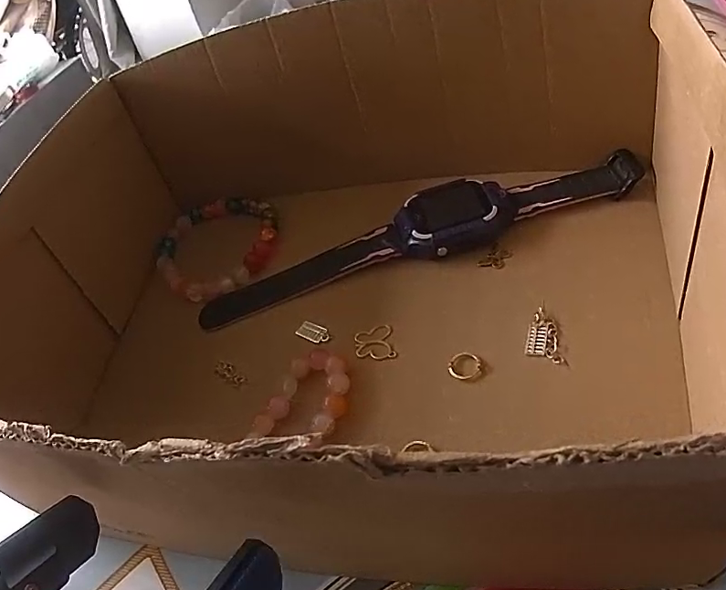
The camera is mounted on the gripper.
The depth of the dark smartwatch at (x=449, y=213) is 26.4 cm.
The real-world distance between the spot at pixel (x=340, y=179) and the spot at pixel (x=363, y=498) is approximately 24.9 cm.
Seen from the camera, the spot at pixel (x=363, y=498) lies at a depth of 9.9 cm.
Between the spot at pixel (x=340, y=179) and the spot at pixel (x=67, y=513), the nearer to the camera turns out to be the spot at pixel (x=67, y=513).
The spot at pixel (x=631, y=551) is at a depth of 10.9 cm.
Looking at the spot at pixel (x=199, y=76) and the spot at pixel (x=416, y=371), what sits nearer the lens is the spot at pixel (x=416, y=371).
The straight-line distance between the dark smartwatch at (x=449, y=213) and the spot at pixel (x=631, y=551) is 18.5 cm.
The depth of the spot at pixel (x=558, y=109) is 26.0 cm.
